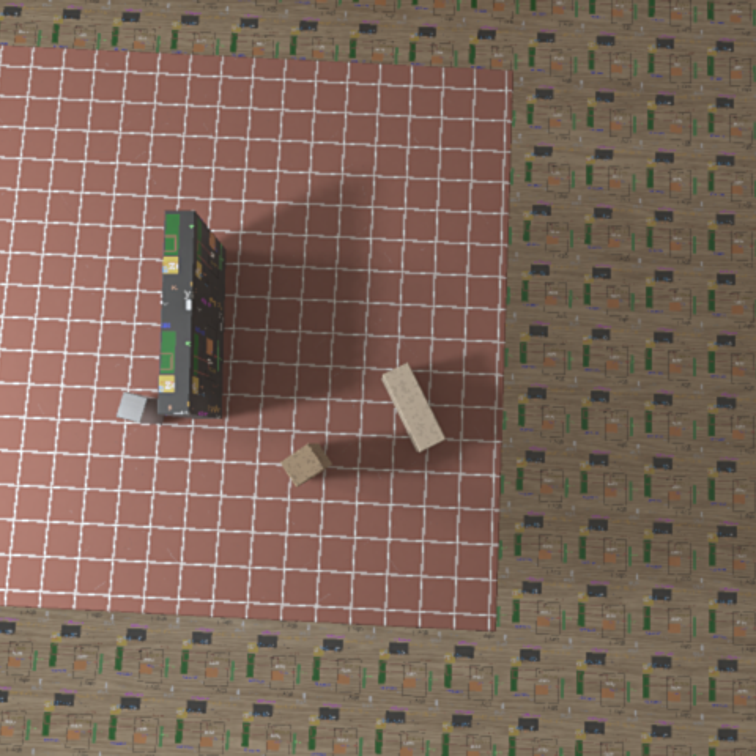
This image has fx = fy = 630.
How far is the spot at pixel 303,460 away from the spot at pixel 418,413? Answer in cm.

12.2

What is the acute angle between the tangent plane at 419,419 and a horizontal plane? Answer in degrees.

0

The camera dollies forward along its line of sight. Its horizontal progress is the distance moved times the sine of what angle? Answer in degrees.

6

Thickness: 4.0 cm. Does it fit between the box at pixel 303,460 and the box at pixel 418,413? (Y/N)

Y

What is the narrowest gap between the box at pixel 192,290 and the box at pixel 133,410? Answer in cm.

2.9

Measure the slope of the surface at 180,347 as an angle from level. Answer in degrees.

0

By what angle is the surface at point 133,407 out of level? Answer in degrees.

0

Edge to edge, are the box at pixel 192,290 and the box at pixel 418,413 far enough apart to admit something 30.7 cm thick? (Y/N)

N

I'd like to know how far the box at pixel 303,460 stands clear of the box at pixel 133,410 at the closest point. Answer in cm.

14.4

